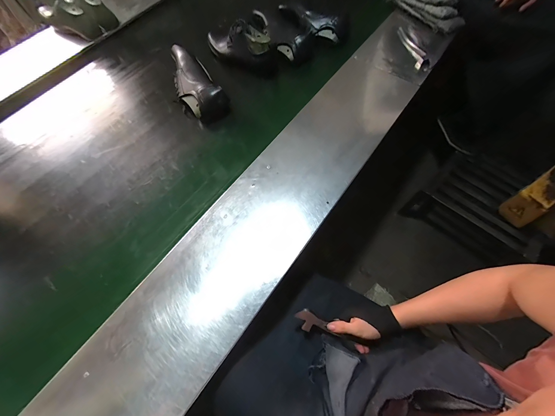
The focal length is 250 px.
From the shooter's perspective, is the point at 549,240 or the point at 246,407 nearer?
the point at 246,407

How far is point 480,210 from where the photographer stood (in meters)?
1.054

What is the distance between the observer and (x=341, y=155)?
0.605 metres

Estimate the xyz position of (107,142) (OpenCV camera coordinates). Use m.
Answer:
(-0.476, -0.183, 0.689)

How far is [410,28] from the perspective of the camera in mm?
774

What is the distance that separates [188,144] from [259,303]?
1.501ft

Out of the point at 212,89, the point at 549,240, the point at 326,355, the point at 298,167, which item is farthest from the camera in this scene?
the point at 549,240

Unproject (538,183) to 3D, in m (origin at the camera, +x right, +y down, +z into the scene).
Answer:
(0.974, -0.093, 0.919)

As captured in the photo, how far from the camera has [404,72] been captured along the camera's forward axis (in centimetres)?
73.1

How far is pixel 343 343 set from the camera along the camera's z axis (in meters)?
0.514

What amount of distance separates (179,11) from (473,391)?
55.74 inches

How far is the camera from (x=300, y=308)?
599 mm

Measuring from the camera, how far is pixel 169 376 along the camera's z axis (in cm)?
42.4

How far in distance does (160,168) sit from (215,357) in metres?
0.463

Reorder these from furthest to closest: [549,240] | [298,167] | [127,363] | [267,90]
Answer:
[549,240]
[267,90]
[298,167]
[127,363]

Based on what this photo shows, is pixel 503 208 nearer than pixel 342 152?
No

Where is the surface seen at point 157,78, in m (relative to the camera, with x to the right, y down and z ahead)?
(-0.380, -0.411, 0.783)

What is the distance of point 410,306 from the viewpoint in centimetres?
46.5

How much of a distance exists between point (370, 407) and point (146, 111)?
2.885 feet

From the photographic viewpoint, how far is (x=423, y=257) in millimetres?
1288

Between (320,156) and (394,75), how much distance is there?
0.376m

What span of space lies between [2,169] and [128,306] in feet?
1.988

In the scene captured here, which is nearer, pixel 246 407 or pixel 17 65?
pixel 246 407
